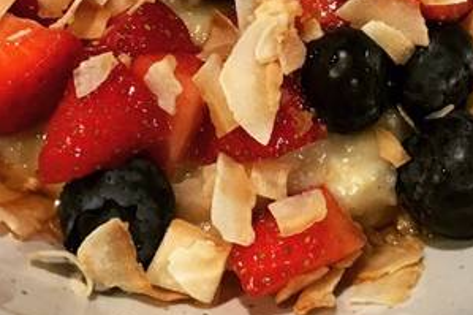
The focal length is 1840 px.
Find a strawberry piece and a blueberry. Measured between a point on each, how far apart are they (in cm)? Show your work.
Strawberry piece: pixel (10, 78), depth: about 25.6 cm
Blueberry: pixel (457, 178), depth: about 24.9 cm
Offset across the image: about 6.3 cm
Depth offset = 25.6 - 24.9 = 0.7 cm
Distance = sqrt(offset across the image^2 + depth offset^2) = sqrt(6.3^2 + 0.7^2) = 6.3 cm
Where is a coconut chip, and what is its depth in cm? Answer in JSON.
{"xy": [233, 201], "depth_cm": 25.1}
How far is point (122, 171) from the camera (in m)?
0.249
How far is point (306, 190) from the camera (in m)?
0.259
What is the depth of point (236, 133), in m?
0.256
